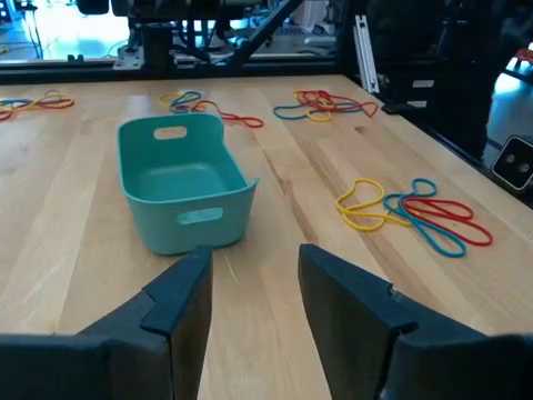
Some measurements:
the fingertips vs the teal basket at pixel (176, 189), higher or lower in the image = lower
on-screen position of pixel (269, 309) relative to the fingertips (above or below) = below
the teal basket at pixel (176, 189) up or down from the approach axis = down
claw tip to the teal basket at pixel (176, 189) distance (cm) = 26
